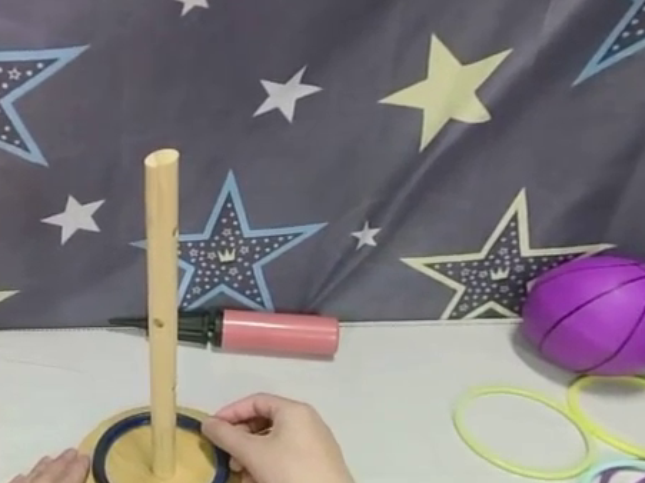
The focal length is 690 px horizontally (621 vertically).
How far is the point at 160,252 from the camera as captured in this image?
424mm

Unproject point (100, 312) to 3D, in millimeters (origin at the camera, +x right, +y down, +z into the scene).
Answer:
(-237, 87, 733)

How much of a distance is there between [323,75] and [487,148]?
17.7cm

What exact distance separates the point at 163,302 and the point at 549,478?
386 millimetres

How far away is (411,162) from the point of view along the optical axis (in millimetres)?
721

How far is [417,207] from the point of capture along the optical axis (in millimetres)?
749

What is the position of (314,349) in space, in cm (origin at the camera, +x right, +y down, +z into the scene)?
(-1.0, 12.1, 72.8)

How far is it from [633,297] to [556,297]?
57 mm

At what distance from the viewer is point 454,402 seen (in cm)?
70.7

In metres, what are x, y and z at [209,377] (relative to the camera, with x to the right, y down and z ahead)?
(-0.109, 0.150, 0.686)

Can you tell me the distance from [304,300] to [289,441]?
0.874ft

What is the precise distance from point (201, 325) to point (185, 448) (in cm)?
17.0

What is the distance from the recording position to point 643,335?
28.00 inches

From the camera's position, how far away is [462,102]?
0.680 metres

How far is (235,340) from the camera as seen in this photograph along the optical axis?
2.349ft

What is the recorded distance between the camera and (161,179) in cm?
38.9

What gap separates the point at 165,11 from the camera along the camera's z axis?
0.512 m
